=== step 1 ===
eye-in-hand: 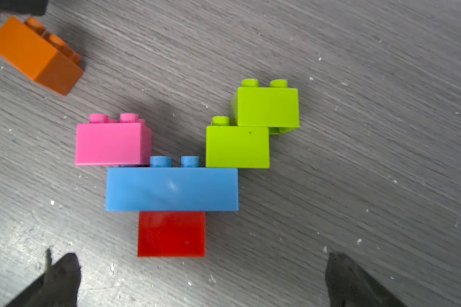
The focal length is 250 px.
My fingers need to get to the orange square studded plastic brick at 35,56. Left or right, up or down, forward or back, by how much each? left by 9.1 cm / up by 5.7 cm / forward by 6.4 cm
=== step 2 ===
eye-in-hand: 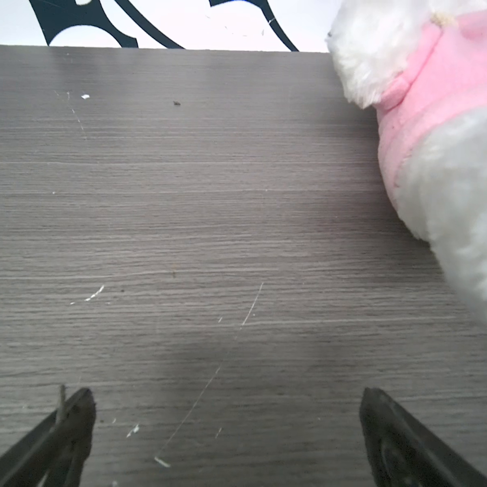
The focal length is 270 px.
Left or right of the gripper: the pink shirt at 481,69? right
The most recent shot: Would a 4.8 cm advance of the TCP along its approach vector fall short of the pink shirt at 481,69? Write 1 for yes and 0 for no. 1
